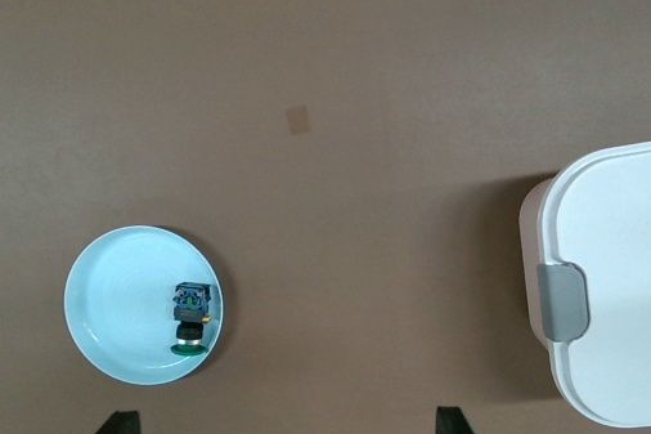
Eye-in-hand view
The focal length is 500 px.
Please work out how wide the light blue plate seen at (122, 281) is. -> 18.6 cm.
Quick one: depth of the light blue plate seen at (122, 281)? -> 58.3 cm.
